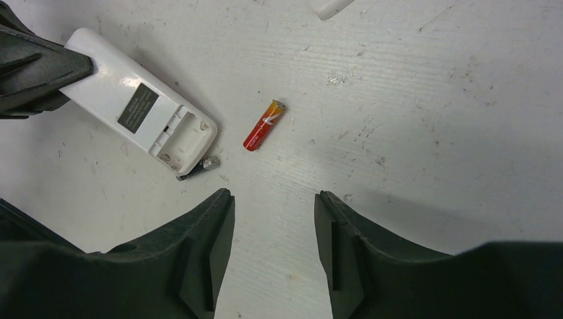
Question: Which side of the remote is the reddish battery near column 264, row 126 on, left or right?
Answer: right

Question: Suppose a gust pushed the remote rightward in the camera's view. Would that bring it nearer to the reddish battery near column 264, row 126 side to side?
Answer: yes

